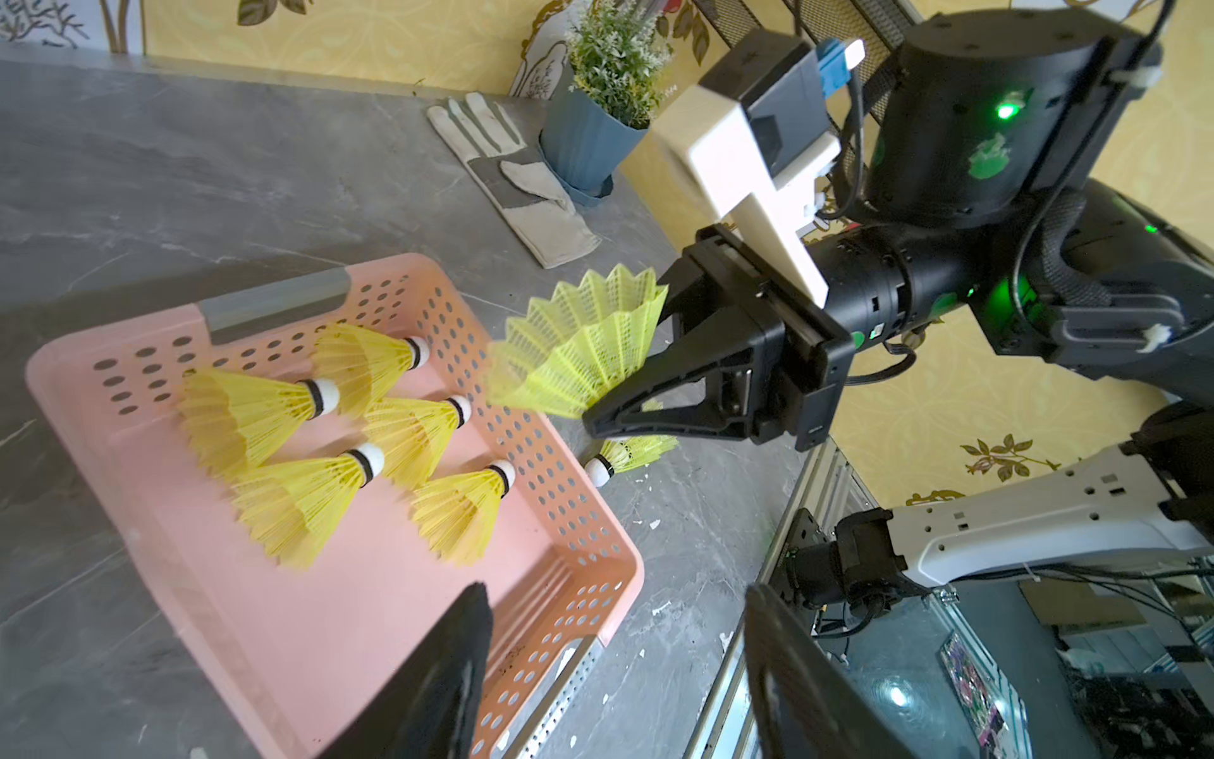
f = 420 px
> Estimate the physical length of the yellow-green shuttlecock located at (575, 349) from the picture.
roughly 0.073 metres
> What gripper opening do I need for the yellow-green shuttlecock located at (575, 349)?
roughly 0.041 metres
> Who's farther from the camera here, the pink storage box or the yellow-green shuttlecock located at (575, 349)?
the pink storage box
